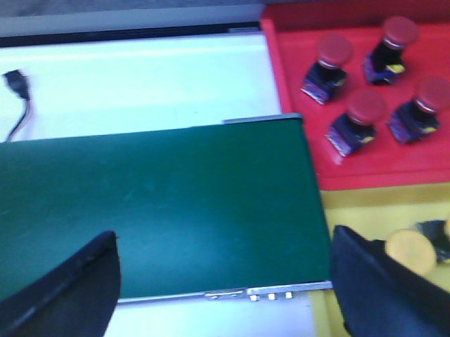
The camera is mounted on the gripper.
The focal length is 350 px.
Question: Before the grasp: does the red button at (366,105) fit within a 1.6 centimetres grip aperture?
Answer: no

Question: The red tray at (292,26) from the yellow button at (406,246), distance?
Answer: approximately 30.5 centimetres

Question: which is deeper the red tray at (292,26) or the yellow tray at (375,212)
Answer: the red tray

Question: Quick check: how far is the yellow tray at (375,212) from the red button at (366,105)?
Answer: approximately 11.6 centimetres

